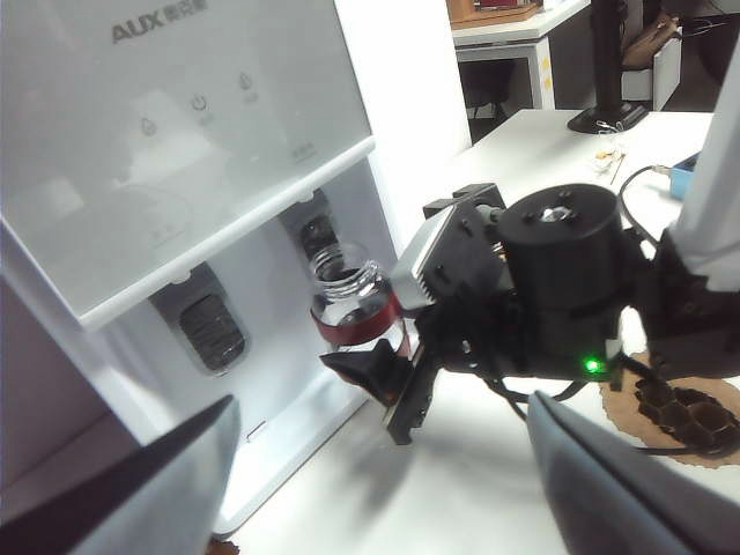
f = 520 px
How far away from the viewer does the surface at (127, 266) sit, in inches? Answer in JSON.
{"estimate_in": 11.4}
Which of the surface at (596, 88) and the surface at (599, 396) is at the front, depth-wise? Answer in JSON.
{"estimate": "surface at (599, 396)"}
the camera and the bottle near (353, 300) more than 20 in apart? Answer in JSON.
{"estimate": false}
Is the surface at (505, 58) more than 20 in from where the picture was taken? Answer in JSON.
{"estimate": true}
